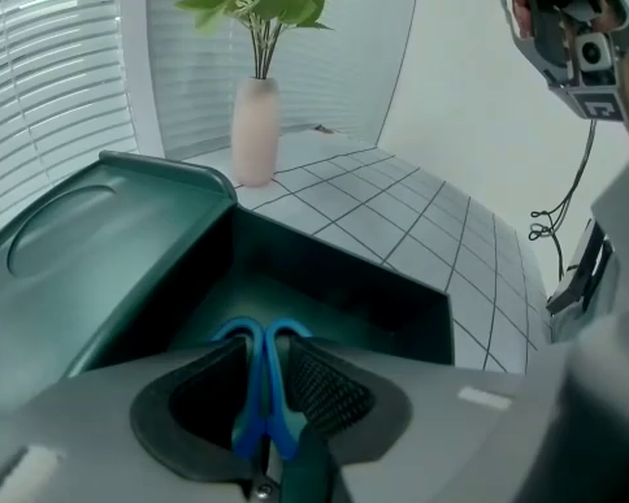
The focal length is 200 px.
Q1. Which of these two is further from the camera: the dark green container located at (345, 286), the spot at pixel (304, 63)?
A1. The spot at pixel (304, 63).

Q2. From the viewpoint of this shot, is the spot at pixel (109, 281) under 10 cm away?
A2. Yes.

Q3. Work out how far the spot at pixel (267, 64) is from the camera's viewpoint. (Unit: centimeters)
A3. Approx. 13.8 cm.

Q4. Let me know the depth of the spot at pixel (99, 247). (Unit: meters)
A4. Approx. 0.060 m.

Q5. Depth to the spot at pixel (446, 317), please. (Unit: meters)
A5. Approx. 0.102 m.

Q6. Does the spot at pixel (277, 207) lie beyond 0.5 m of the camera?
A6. No.

